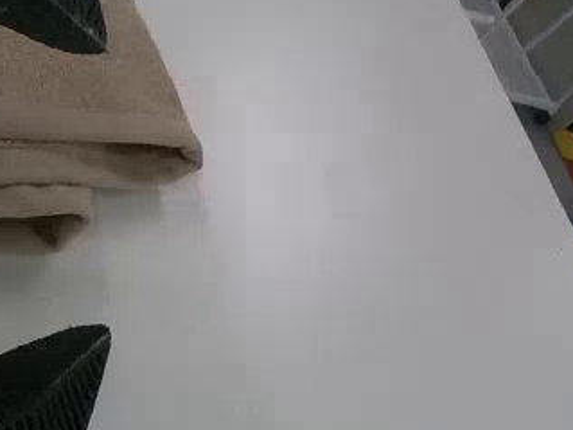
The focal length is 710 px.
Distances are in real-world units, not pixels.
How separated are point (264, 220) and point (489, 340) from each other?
0.474ft

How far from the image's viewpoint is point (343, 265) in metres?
0.364

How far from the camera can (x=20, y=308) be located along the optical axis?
0.273 meters

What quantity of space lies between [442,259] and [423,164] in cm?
7.1

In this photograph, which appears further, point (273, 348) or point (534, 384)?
point (534, 384)

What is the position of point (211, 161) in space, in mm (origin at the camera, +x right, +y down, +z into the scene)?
(-37, -27, 357)

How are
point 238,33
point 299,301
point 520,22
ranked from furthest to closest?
point 520,22
point 238,33
point 299,301

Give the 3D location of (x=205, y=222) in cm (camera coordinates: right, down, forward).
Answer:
(-3.7, 0.3, 33.5)

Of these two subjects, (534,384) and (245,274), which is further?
(534,384)

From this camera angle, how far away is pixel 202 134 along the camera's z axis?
364 mm

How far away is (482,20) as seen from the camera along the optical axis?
6.804ft

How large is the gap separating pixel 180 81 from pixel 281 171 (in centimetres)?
7.0

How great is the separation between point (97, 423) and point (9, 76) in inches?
5.53

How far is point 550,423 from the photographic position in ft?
1.231

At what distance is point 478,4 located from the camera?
237.2 centimetres

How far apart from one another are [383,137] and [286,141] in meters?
0.077

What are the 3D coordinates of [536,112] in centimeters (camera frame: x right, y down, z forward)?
(86.8, -35.7, 237.5)

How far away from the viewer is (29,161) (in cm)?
28.0

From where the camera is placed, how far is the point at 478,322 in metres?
0.391

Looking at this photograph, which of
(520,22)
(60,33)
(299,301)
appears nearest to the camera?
(60,33)

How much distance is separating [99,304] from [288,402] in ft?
0.287

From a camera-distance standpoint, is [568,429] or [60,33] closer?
[60,33]

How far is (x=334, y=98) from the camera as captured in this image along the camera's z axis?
43.6cm
